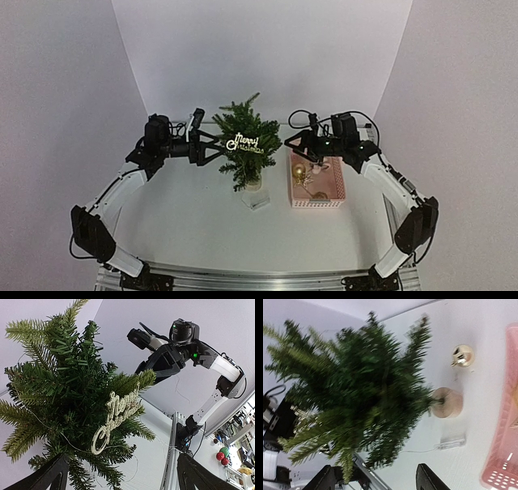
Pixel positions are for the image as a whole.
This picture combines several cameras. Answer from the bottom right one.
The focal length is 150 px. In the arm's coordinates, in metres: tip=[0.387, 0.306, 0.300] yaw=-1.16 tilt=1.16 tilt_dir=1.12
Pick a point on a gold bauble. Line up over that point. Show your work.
Gold bauble: pixel (462, 355)
Spot straight below the gripper: (488, 441)
Offset right in the picture ≈ -0.009 m
Offset up in the picture ≈ 0.199 m
Picture right, in the arm's axes = (cos(yaw), sin(yaw)) = (cos(-1.16), sin(-1.16)) = (0.399, -0.917)
Picture up, in the arm's axes = (-sin(yaw), cos(yaw)) = (0.917, 0.399)
Move = offset right × picture right + offset up × picture up = -0.009 × (0.399, -0.917) + 0.199 × (0.917, 0.399) = (0.179, 0.088) m
New position = tip + move = (0.387, 0.306) + (0.179, 0.088) = (0.566, 0.394) m
Distance to move = √(0.179² + 0.088²) = 0.199 m
Lined up to begin with (within 0.02 m)? 0.199 ≥ 0.02, so no
